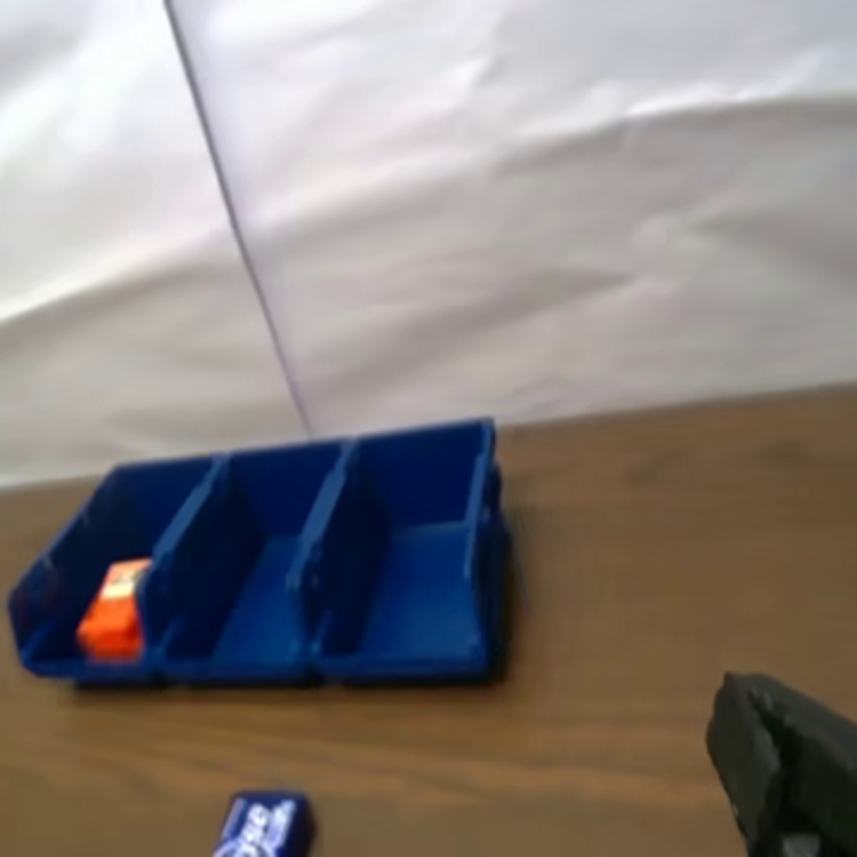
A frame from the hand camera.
The blue three-compartment tray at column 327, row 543: still ahead of the fingertips after they advance 30 inches in the direction they face? Return a boolean.
Answer: false
The dark blue mint box at column 270, row 822: still ahead of the fingertips after they advance 9 inches in the direction they face? Return a boolean.
Answer: false
I'd like to know the vertical offset, gripper frame, from my fingers' line to the dark blue mint box at column 270, row 822. In inches, please. Roughly is fine.
Answer: down 10 inches
Where does the dark blue mint box at column 270, row 822 sit, left or right, with respect to the gripper?
Answer: left
Which side of the fingers is the blue three-compartment tray on, and how far over in inches? Roughly is fine.
Answer: left 1 inch
